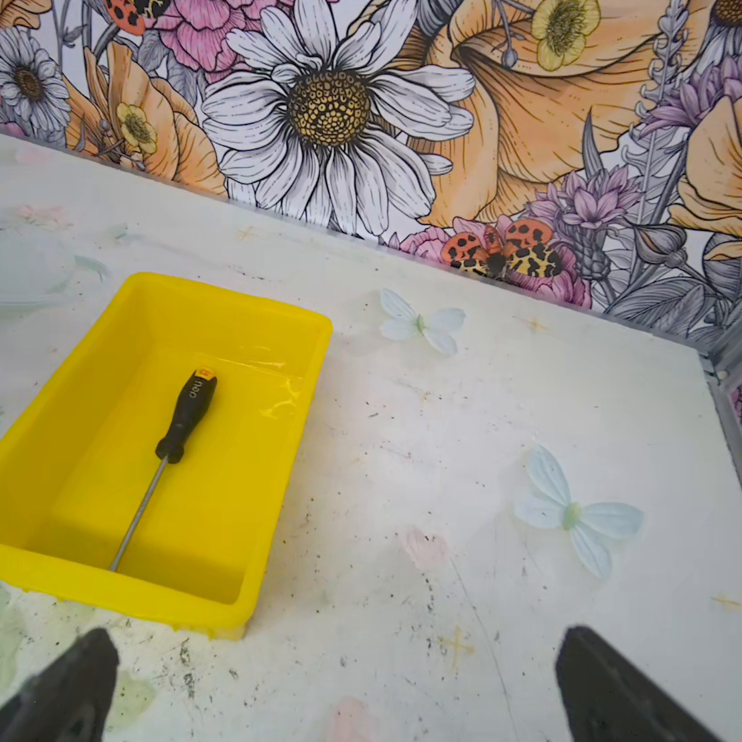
Measuring sideways from the bin near (84, 576), which edge of the frame, right or left, could a ruler reach in the shortest distance?
Answer:
left
To group a napkin with the screwdriver near (185, 415), which side of the photo, right or left, should it be placed on?
Answer:
left
Should a person facing the camera turn right to look at the bin near (84, 576)?
Answer:
yes
Is more or less of the screwdriver near (185, 415) found on the photo's right half than on its left half?
Answer:
less
